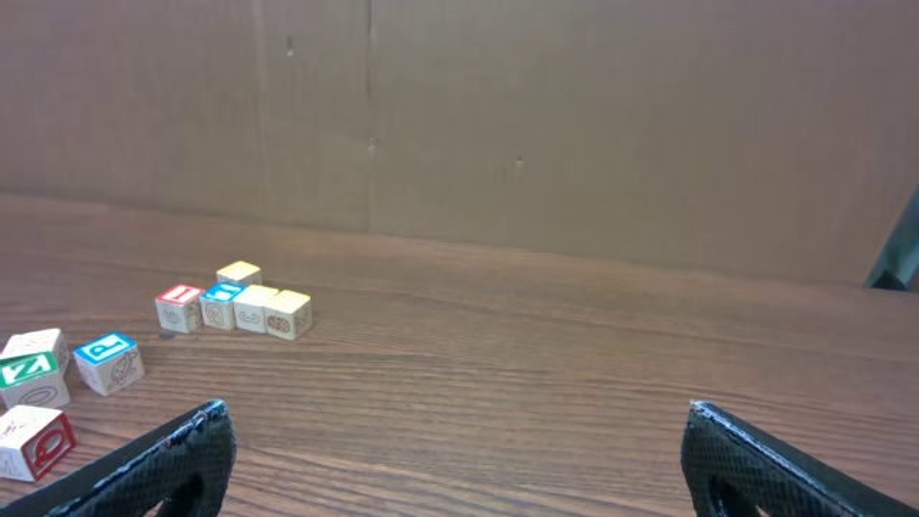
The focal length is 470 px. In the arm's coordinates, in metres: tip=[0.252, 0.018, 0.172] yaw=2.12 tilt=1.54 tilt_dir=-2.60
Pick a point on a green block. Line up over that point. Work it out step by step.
Green block: at (30, 376)
Spot straight below the gripper: below the image
Offset right in the image ≈ -0.276 m
Offset up in the image ≈ 0.172 m
Image right, in the arm's axes = (cos(yaw), sin(yaw)) = (cos(2.12), sin(2.12)) = (-0.522, 0.853)
Image up, in the arm's axes = (-sin(yaw), cos(yaw)) = (-0.853, -0.522)
Move = offset right × image right + offset up × image up = -0.276 × (-0.522, 0.853) + 0.172 × (-0.853, -0.522) = (-0.003, -0.325) m
Target = tip + move = (0.252, 0.018) + (-0.003, -0.325) = (0.249, -0.307) m
Length of the move = √((-0.003)² + (-0.325)²) = 0.325 m
Already lined up (within 0.02 m)? 0.325 ≥ 0.02, so no
